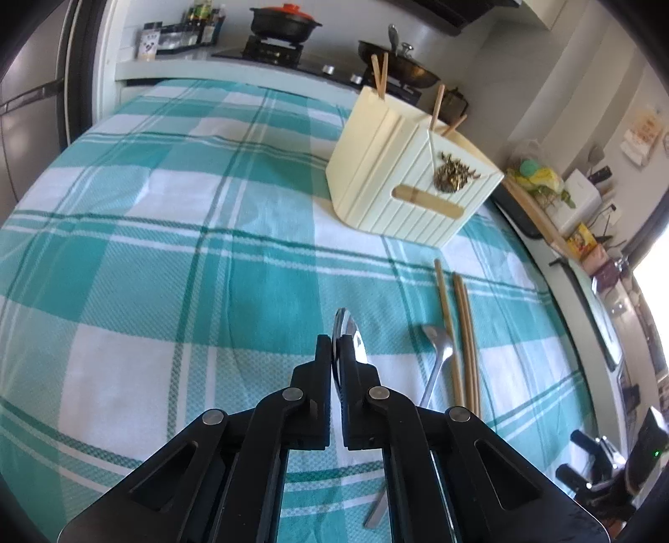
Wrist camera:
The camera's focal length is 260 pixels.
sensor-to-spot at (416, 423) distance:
6.4cm
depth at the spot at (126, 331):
12.0cm
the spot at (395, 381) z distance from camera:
17.1cm
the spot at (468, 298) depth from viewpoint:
25.9cm
